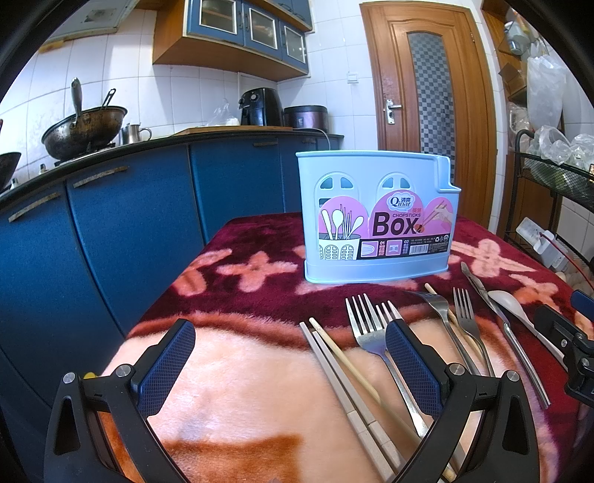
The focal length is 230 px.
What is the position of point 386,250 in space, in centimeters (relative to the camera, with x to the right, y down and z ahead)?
(10.1, -0.4, 23.3)

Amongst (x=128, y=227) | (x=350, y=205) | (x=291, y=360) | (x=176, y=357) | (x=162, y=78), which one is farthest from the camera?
(x=162, y=78)

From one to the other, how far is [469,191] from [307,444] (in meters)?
1.672

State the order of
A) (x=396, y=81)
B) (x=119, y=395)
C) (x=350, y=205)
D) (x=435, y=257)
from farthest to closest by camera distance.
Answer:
(x=396, y=81) > (x=435, y=257) > (x=350, y=205) > (x=119, y=395)

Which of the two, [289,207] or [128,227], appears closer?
[128,227]

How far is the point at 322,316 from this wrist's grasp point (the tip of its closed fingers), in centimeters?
6.8

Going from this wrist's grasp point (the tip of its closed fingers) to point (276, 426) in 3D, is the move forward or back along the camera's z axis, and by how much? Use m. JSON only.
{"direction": "back", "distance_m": 0.028}

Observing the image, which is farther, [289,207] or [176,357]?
[289,207]

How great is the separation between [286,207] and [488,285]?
0.966 meters

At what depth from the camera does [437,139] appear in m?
1.138

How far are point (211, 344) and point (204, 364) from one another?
20 millimetres

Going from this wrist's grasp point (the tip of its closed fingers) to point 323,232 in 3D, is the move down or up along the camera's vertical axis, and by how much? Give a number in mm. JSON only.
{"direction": "up", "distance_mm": 58}

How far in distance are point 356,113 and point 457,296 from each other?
1.605 metres

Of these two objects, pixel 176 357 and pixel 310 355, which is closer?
pixel 176 357

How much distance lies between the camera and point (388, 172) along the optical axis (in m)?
0.196

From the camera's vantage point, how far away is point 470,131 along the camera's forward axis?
98.2 centimetres

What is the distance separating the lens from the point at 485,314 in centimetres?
15.4

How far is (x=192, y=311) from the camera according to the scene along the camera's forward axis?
0.202 meters

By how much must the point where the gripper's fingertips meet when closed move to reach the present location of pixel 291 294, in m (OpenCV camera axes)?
(-0.001, 0.006, 0.102)

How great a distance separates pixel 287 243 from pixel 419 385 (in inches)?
11.94

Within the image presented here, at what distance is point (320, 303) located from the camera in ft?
0.691

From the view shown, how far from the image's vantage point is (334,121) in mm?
1465

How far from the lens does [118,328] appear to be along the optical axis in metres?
0.474

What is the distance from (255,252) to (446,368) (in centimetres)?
30.3

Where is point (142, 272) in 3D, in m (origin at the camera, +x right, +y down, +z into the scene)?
(-0.413, 0.048, 0.532)

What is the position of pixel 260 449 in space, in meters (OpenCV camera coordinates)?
(-0.017, 0.104, 0.088)

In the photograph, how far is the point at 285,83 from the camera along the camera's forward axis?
58.22 inches
